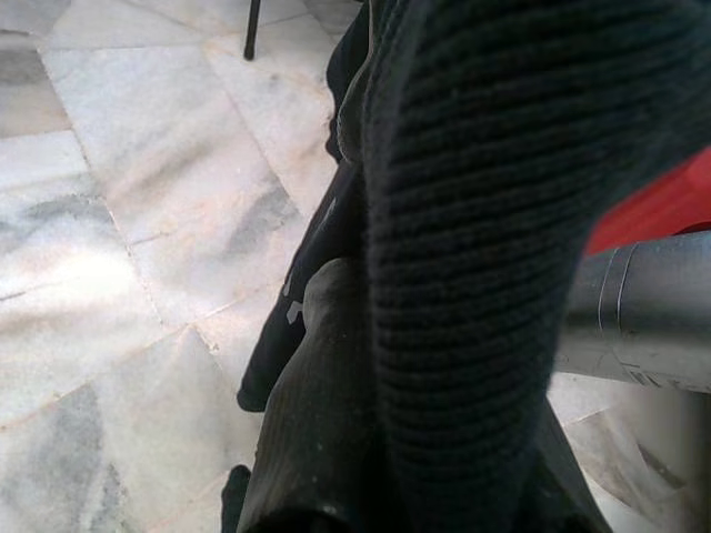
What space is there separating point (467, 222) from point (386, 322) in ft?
0.07

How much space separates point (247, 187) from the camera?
2.834ft

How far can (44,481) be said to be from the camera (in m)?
0.62

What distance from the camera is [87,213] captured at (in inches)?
30.87

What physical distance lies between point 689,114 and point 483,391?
0.05 meters

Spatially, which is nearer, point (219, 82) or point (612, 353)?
point (612, 353)

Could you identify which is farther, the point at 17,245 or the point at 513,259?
the point at 17,245

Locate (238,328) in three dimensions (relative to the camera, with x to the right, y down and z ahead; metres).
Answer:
(-0.195, 0.099, 0.753)

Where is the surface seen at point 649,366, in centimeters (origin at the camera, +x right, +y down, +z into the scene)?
(18.4, 6.1, 27.7)

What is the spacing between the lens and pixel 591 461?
0.81 m

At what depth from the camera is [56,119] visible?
0.85 metres

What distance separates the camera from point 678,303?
25.1 centimetres

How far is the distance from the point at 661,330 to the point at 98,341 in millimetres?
736

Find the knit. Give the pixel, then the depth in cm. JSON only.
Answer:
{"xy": [477, 221], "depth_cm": 6.2}

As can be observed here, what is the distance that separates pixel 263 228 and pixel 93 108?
1.380 ft

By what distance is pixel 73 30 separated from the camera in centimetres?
94.1

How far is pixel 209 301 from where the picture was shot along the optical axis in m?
0.76

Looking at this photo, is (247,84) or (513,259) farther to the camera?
(247,84)
